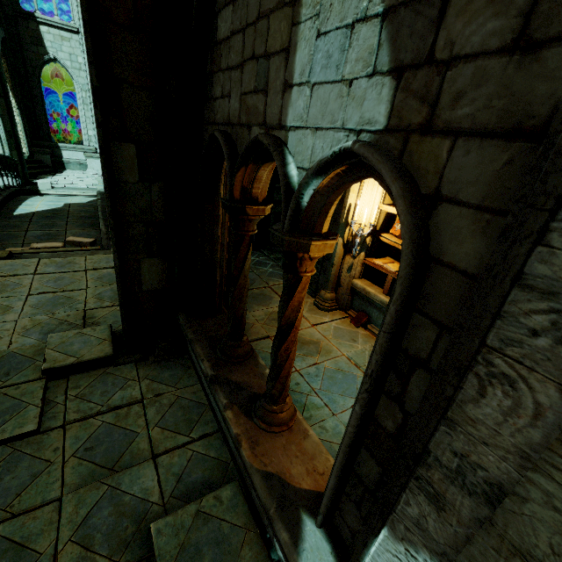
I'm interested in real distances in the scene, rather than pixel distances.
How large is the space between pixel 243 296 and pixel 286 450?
151 cm

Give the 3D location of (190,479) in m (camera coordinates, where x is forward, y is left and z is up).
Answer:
(2.83, 0.91, -2.00)

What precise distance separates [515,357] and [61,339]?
511 centimetres

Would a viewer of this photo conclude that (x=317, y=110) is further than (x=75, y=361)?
No

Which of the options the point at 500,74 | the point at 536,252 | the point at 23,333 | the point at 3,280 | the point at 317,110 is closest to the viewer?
the point at 536,252

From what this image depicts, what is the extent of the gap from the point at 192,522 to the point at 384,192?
536cm

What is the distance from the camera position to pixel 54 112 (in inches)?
882

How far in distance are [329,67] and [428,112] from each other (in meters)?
0.72

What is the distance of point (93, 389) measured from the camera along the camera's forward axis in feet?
11.8

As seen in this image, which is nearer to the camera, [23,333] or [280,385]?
[280,385]

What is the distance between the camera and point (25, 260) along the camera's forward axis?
6371 mm

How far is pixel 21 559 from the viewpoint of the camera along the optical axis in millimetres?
2178

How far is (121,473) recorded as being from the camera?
2.78 m

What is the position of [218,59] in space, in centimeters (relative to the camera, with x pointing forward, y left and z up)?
(275, 61, 217)

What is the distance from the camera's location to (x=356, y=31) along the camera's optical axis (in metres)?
1.35

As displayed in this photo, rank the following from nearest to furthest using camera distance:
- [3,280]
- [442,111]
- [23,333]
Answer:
1. [442,111]
2. [23,333]
3. [3,280]

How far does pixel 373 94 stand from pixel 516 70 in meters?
0.57

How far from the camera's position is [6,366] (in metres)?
3.66

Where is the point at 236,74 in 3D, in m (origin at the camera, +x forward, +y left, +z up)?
(2.45, 0.39, 1.80)

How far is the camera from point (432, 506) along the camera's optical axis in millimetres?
1162

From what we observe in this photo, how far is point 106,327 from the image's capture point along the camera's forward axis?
14.7 feet

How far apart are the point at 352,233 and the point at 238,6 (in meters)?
3.93

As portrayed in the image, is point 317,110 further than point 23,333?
No
